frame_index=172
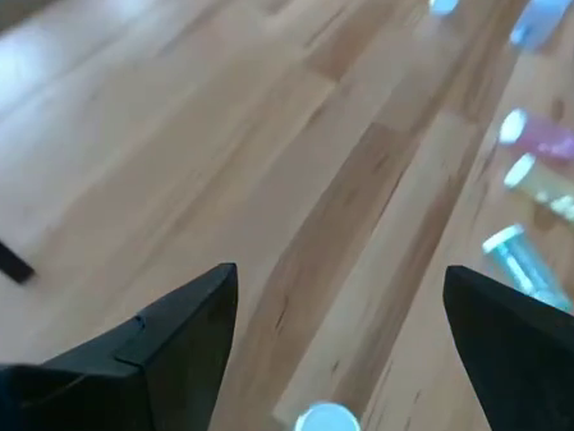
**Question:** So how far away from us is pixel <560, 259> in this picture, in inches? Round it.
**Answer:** 11 in

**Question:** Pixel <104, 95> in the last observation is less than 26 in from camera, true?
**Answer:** yep

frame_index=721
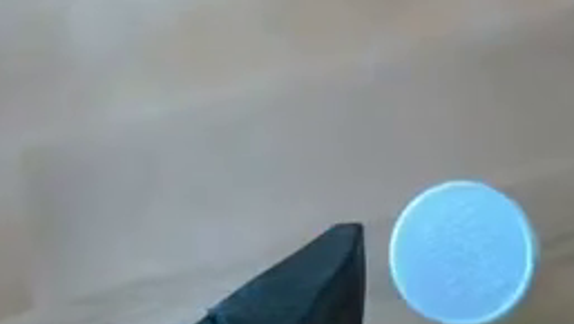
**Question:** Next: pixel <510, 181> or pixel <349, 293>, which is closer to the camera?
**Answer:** pixel <349, 293>

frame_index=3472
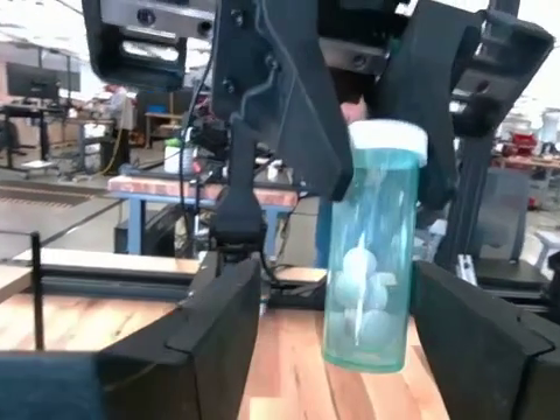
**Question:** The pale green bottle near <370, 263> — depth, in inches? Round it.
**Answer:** 4 in

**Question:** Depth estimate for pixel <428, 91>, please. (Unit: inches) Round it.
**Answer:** 5 in

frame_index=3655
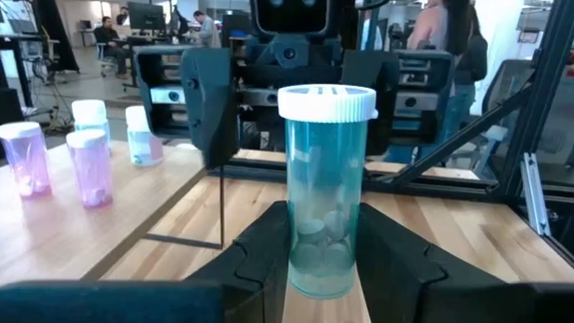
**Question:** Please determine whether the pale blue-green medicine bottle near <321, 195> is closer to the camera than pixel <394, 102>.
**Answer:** yep

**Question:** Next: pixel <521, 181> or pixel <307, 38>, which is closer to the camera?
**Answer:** pixel <307, 38>

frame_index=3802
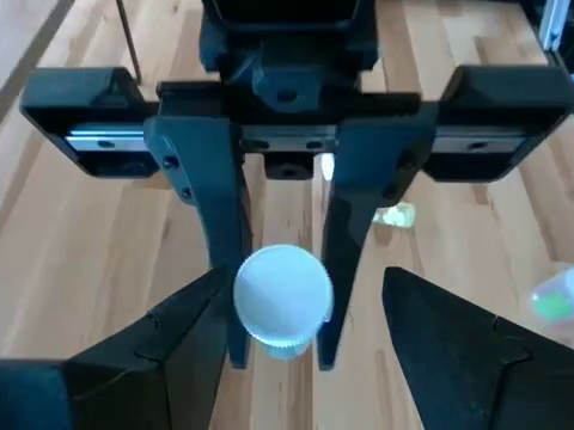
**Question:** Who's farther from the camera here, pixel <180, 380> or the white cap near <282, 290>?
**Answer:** the white cap near <282, 290>

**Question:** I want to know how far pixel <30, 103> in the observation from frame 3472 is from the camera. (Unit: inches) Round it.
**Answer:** 189 in

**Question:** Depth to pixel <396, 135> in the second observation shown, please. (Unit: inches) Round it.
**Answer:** 8 in

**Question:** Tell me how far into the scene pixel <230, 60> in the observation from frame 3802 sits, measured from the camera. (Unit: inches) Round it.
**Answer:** 5 in

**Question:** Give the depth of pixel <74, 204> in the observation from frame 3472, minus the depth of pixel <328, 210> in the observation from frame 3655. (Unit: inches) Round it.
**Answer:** 158 in

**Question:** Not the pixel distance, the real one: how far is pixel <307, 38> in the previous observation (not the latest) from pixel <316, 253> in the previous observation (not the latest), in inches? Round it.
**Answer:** 5 in

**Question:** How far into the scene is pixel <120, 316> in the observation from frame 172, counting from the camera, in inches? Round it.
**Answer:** 9 in

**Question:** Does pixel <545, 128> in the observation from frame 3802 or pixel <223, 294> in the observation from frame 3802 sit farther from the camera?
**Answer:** pixel <545, 128> in the observation from frame 3802

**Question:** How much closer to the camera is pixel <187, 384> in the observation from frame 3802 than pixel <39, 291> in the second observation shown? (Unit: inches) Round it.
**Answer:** 6 in

